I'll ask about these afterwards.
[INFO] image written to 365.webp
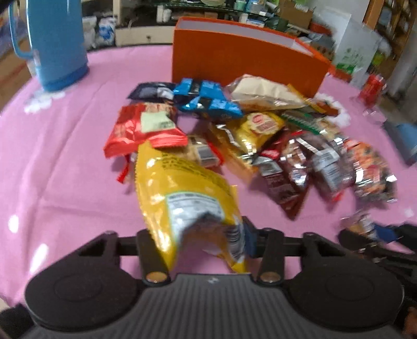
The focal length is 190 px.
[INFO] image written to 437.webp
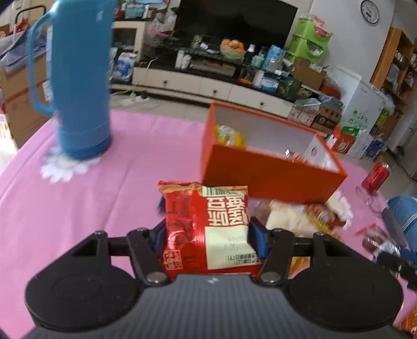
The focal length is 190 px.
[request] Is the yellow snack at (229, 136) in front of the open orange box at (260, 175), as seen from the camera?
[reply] no
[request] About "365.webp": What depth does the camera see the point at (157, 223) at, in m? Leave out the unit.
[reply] 0.089
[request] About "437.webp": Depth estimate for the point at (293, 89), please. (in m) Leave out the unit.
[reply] 1.404
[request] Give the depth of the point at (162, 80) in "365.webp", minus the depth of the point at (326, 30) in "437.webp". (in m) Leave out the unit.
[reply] -1.005
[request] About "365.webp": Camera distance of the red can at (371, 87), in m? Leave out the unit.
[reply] 0.405
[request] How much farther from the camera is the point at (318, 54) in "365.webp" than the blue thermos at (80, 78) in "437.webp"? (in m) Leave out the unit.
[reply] 0.056
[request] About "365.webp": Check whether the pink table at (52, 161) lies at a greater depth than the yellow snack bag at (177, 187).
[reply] yes
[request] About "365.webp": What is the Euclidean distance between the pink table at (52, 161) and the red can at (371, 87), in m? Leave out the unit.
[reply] 0.765
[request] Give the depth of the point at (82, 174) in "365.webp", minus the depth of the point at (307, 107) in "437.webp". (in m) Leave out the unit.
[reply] -1.348
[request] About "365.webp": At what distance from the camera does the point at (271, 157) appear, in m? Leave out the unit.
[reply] 0.171
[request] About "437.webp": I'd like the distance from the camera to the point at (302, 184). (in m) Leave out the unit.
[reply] 0.340
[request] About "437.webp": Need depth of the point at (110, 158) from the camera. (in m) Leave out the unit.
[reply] 0.348
